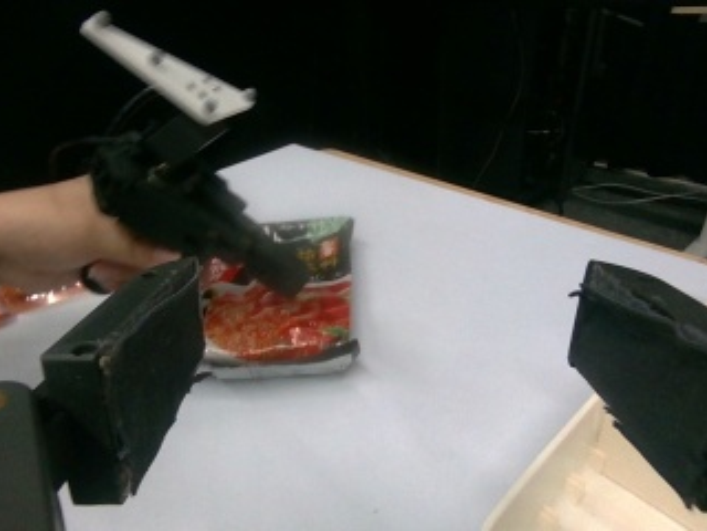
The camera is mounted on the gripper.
What is the distance between the camera and point (x=146, y=233)?
A: 2.9 inches
B: 6.8 inches
C: 4.4 inches
D: 10.3 inches
Answer: D
Along the viewing direction, how far away is point (x=283, y=392)?
A: 2.0 inches
B: 6.9 inches
C: 12.7 inches
D: 3.7 inches
Answer: C
Estimate the distance between the camera and point (x=290, y=71).
A: 32.6 inches
B: 58.5 inches
Answer: B
Estimate how far point (x=290, y=71) lies from point (x=447, y=408) in the physical scene.
A: 87.7 inches
B: 140.2 inches
C: 54.9 inches
D: 224.1 inches
Answer: C
Work out how far point (x=186, y=215) is from the camera's viewpoint.
A: 6.7 inches
B: 16.0 inches
C: 10.4 inches
Answer: C
I'd like the distance from the camera to point (x=447, y=408).
A: 12.0 inches
B: 3.5 inches
C: 22.2 inches
D: 6.5 inches
Answer: A
Find the distance between point (x=343, y=60) and the camera.
A: 63.1 inches
B: 29.8 inches
Answer: A
How far from the camera would you say point (x=387, y=153) is?
A: 39.7 inches
B: 69.1 inches
C: 120.1 inches
D: 209.0 inches
Answer: B
